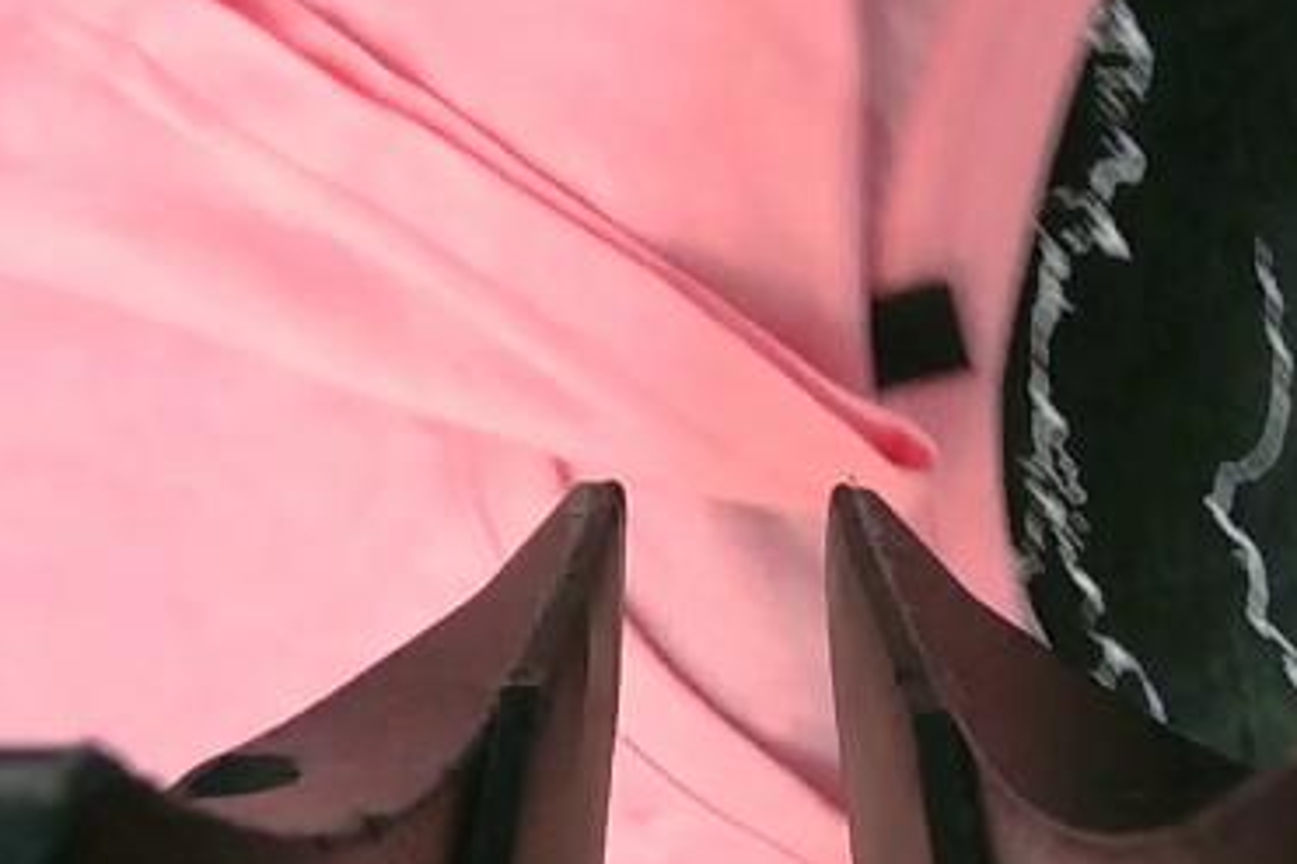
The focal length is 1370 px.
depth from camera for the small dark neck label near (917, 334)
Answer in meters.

about 0.215 meters

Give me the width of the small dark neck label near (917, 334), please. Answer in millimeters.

about 14 millimeters

